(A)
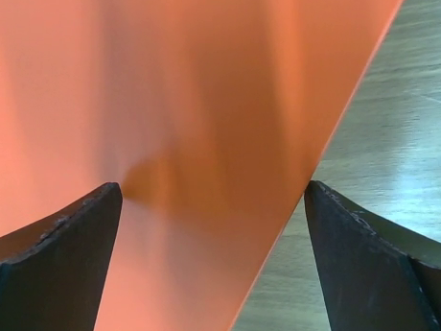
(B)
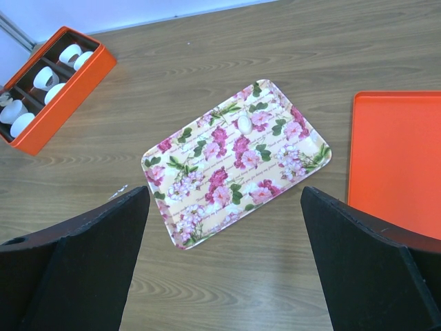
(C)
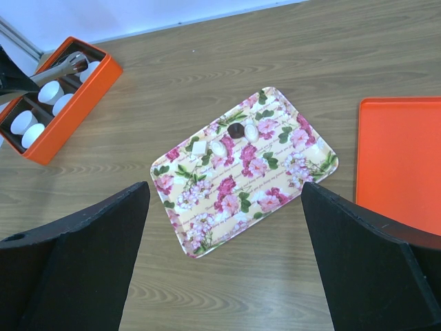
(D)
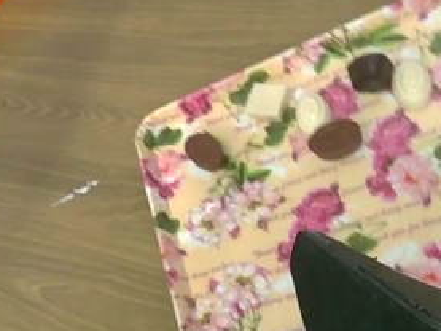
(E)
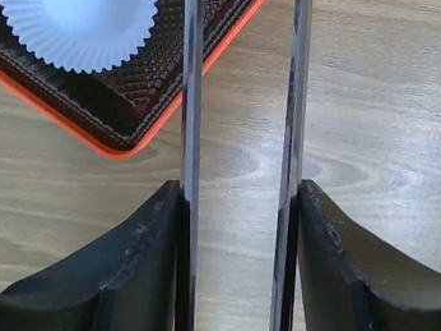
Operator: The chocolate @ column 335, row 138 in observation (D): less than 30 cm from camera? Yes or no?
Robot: No.
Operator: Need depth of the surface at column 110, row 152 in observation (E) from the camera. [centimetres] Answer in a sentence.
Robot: Relative to the camera, the surface at column 110, row 152 in observation (E) sits at a depth of 22.0 cm.
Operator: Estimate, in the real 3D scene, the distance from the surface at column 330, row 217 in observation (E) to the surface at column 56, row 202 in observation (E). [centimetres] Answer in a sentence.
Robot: distance from the surface at column 330, row 217 in observation (E) to the surface at column 56, row 202 in observation (E) is roughly 21.9 cm
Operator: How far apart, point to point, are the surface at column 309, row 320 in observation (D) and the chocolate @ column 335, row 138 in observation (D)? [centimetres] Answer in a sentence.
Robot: The distance from the surface at column 309, row 320 in observation (D) to the chocolate @ column 335, row 138 in observation (D) is 32.3 cm.
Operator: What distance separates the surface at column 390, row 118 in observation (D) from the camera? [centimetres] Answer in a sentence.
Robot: The camera sees the surface at column 390, row 118 in observation (D) at a depth of 46.1 cm.
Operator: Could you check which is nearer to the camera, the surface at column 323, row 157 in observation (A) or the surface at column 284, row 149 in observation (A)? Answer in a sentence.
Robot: Comparing the surface at column 323, row 157 in observation (A) with the surface at column 284, row 149 in observation (A), the nearer to the camera is the surface at column 284, row 149 in observation (A).
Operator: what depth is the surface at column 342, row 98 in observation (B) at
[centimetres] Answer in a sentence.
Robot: The surface at column 342, row 98 in observation (B) is at a depth of 47.0 cm.
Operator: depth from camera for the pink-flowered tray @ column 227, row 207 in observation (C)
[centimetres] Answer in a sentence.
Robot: The depth of the pink-flowered tray @ column 227, row 207 in observation (C) is 46.7 cm.
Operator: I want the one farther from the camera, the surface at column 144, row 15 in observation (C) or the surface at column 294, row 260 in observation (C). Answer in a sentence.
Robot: Of the surface at column 144, row 15 in observation (C) and the surface at column 294, row 260 in observation (C), the more remote from the camera is the surface at column 144, row 15 in observation (C).
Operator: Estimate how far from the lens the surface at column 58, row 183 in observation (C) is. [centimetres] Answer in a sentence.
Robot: The camera sees the surface at column 58, row 183 in observation (C) at a depth of 62.3 cm.
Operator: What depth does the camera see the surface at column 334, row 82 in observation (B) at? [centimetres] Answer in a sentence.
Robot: The surface at column 334, row 82 in observation (B) lies at roughly 48.6 cm from the camera.
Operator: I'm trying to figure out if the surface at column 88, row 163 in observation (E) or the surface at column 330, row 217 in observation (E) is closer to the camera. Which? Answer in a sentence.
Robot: Between the surface at column 88, row 163 in observation (E) and the surface at column 330, row 217 in observation (E), the one that comes first in depth is the surface at column 330, row 217 in observation (E).
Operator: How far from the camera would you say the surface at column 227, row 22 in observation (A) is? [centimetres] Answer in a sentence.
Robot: Seen from the camera, the surface at column 227, row 22 in observation (A) lies at a depth of 13.0 cm.
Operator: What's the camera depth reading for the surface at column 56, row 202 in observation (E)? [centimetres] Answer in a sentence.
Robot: The surface at column 56, row 202 in observation (E) appears at a camera distance of 29.5 cm.
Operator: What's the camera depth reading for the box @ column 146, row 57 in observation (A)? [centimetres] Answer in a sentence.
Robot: The distance from the camera to the box @ column 146, row 57 in observation (A) is 14.0 cm.
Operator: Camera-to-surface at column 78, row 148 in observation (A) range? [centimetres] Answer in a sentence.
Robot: The camera sees the surface at column 78, row 148 in observation (A) at a depth of 15.9 cm.
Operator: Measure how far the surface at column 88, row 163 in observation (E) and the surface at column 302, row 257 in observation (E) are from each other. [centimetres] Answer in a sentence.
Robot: The segment joining the surface at column 88, row 163 in observation (E) and the surface at column 302, row 257 in observation (E) has a length of 18.4 cm.
